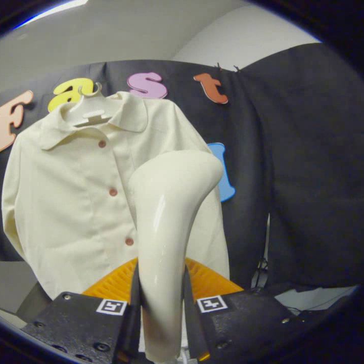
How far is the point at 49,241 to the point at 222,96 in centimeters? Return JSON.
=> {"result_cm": 96.9}
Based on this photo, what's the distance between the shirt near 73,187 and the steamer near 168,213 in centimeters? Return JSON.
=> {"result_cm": 19.1}
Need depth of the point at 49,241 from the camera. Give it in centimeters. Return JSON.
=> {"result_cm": 17.8}
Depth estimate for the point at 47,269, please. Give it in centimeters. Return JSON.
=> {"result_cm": 15.9}
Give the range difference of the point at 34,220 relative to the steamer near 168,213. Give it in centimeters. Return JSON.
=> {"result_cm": 6.8}
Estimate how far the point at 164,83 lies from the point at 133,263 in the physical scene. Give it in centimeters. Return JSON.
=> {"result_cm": 80.4}
